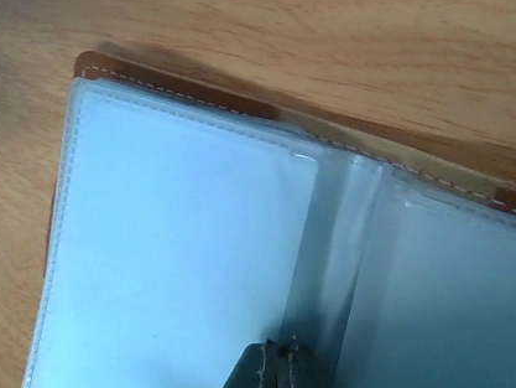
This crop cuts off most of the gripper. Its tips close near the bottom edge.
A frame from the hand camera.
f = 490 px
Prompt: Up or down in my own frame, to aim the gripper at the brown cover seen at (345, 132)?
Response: up

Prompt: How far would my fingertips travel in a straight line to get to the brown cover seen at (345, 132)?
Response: 4.8 centimetres

